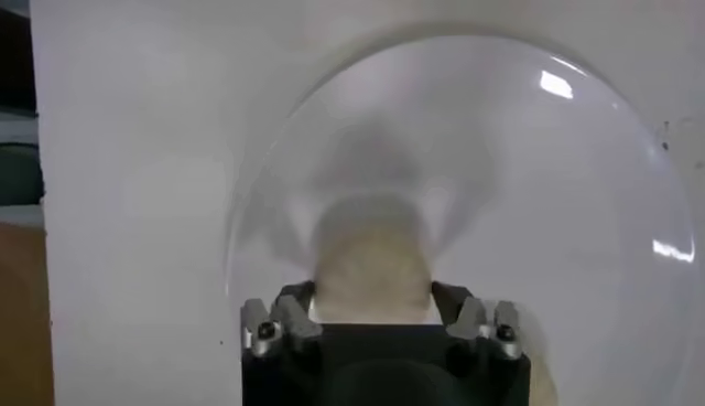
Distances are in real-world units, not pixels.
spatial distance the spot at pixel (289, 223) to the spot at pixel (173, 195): 3 inches
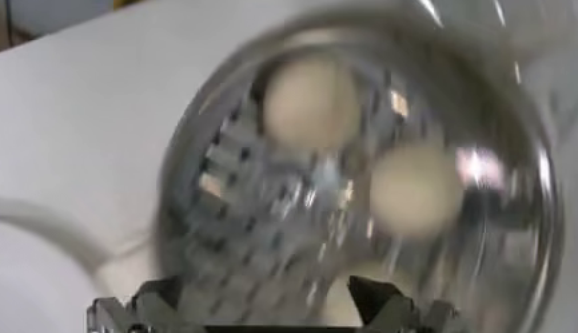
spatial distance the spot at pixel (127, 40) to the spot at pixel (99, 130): 4 inches
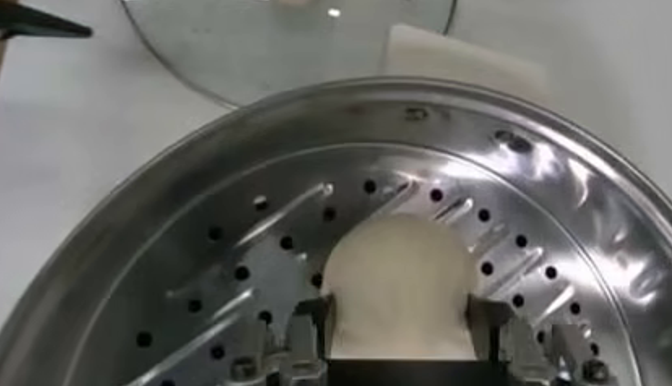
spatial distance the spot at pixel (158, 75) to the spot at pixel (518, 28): 12 inches
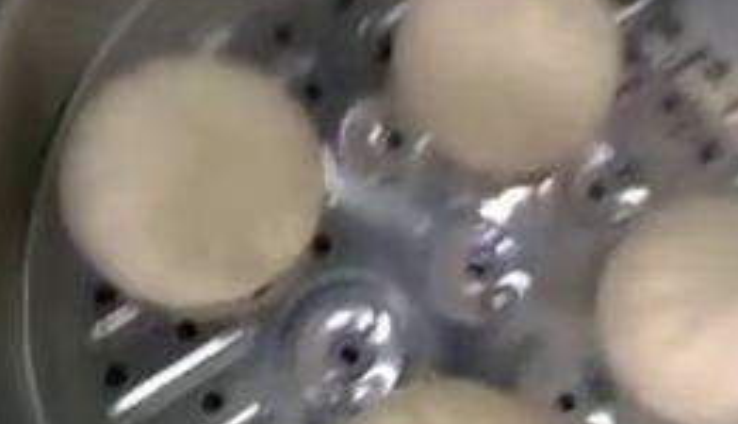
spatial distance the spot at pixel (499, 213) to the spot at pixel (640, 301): 3 inches
